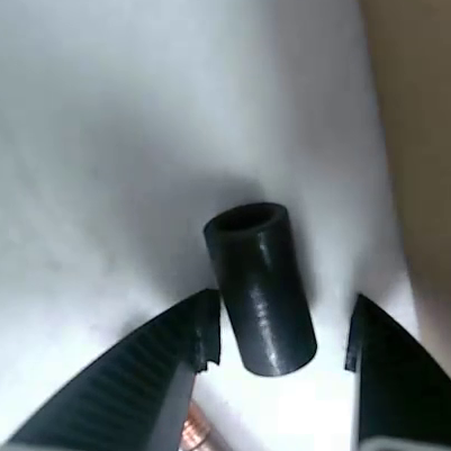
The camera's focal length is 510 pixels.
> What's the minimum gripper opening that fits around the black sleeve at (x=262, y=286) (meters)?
About 0.019 meters across.
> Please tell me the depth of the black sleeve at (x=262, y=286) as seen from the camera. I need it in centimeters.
11.6 centimeters, roughly.
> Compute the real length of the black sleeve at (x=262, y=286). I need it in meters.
I'd guess 0.042 meters.
